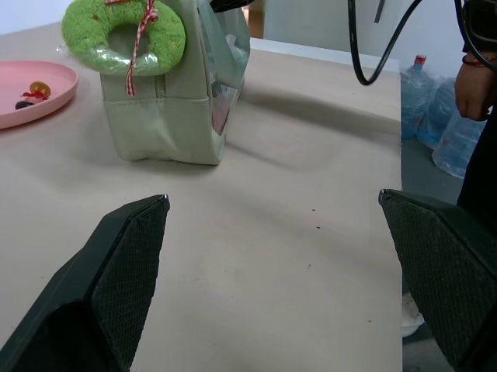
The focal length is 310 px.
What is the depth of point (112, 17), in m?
0.212
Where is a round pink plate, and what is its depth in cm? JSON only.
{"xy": [63, 75], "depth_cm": 42.4}
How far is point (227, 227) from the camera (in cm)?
24.1
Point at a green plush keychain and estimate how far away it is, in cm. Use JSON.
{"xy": [88, 22], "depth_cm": 20.7}
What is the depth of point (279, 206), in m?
0.264
